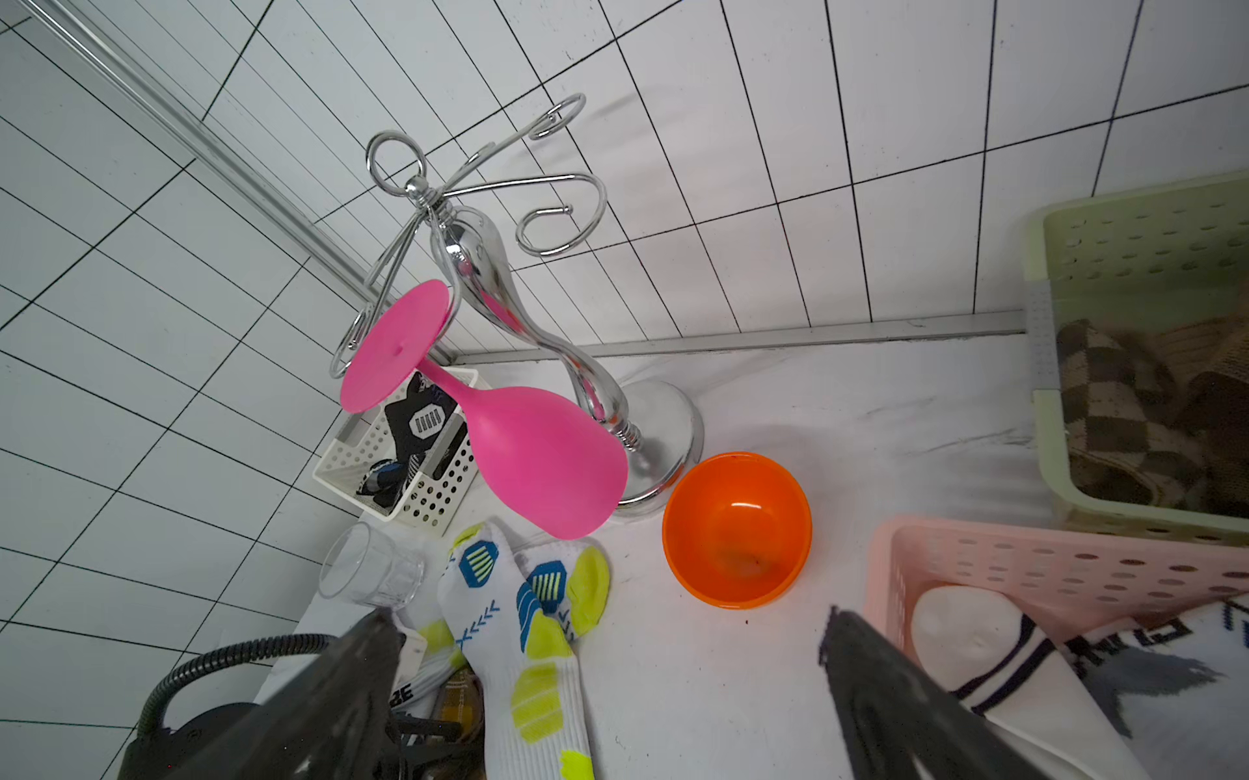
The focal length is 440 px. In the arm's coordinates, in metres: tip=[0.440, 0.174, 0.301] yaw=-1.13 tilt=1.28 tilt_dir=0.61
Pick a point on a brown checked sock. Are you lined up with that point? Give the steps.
Brown checked sock: at (1114, 392)
Where the gripper would land, going straight down: (824, 775)
Error right in the picture ≈ 0.229 m
Error up in the picture ≈ 0.158 m
Picture right, in the arm's axes = (cos(yaw), sin(yaw)) = (cos(-1.13), sin(-1.13)) = (0.427, -0.904)
Picture up, in the arm's axes = (-sin(yaw), cos(yaw)) = (0.904, 0.427)
Move = error right * picture right + error up * picture up = 0.229 * (0.427, -0.904) + 0.158 * (0.904, 0.427) = (0.241, -0.140) m
Target = tip + move = (0.440, 0.174) + (0.241, -0.140) = (0.681, 0.034) m
Length of the move = sqrt(0.241^2 + (-0.140)^2) = 0.279 m
Lined up (within 0.02 m)? 0.279 >= 0.02, so no
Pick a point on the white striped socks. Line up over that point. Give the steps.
White striped socks: at (973, 642)
Where the gripper would land, going straight down: (824, 775)
Error right in the picture ≈ 0.104 m
Error up in the picture ≈ 0.052 m
Picture right, in the arm's axes = (cos(yaw), sin(yaw)) = (cos(-1.13), sin(-1.13)) = (0.427, -0.904)
Picture up, in the arm's axes = (-sin(yaw), cos(yaw)) = (0.904, 0.427)
Move = error right * picture right + error up * picture up = 0.104 * (0.427, -0.904) + 0.052 * (0.904, 0.427) = (0.091, -0.072) m
Target = tip + move = (0.440, 0.174) + (0.091, -0.072) = (0.531, 0.102) m
Length of the move = sqrt(0.091^2 + (-0.072)^2) = 0.116 m
Lined up before moving (within 0.02 m)? 0.116 >= 0.02, so no
